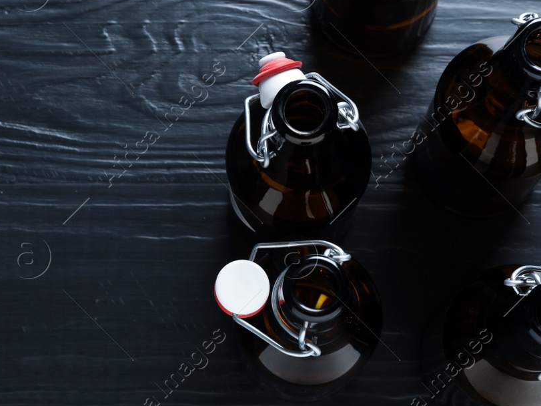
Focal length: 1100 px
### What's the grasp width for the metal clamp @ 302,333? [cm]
3.4 centimeters

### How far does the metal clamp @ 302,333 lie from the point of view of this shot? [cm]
48.8 centimeters

